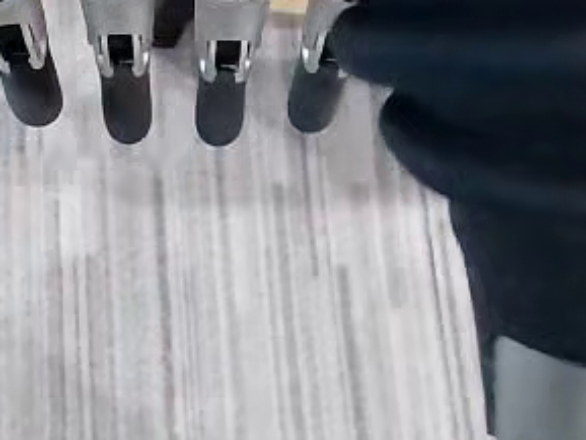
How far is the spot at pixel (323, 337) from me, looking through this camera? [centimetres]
64.0
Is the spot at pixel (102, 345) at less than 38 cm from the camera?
no
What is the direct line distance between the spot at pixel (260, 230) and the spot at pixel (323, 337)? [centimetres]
13.0
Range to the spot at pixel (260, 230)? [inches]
25.6
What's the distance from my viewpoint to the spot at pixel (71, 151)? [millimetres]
599
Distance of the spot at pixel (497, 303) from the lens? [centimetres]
9.0
